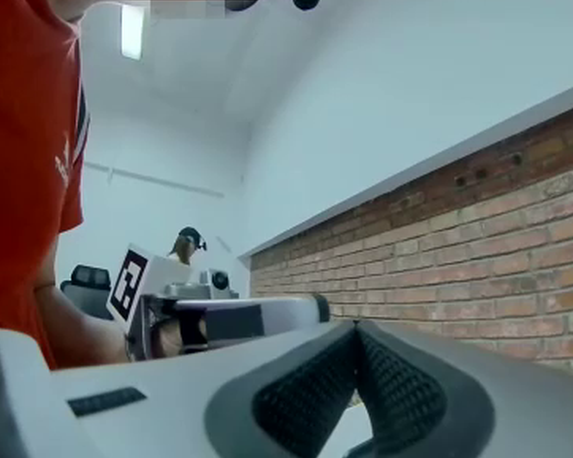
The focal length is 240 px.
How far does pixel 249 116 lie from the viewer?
295.3cm

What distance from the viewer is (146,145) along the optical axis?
2622mm

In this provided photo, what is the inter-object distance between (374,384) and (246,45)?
2675mm

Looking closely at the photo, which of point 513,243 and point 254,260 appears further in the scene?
point 254,260

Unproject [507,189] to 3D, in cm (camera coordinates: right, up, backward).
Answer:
(61.1, 10.3, -48.0)

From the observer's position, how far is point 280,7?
5.209 feet

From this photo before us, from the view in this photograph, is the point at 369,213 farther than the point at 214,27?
No

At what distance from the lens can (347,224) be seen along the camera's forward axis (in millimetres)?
1177

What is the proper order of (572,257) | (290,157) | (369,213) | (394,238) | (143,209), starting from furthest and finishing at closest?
(143,209) > (290,157) > (369,213) > (394,238) > (572,257)

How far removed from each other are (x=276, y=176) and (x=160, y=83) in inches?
81.04

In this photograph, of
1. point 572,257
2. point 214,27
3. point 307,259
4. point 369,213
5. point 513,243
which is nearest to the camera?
point 572,257

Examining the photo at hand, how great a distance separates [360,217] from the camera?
109.4 centimetres

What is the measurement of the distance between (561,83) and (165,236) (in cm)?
293.4

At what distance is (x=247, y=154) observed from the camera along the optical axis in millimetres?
3011

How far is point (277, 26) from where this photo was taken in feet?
5.795

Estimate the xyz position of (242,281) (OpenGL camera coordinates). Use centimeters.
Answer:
(-47.1, -55.5, -262.7)

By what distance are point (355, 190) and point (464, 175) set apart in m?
0.432

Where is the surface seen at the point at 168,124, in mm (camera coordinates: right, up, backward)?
(-1481, 1212, -2763)

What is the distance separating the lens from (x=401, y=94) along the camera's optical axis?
74.7cm

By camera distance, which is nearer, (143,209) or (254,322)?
(254,322)

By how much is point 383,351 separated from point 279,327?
0.079 meters

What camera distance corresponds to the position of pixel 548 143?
0.364 meters

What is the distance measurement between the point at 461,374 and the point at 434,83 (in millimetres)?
878
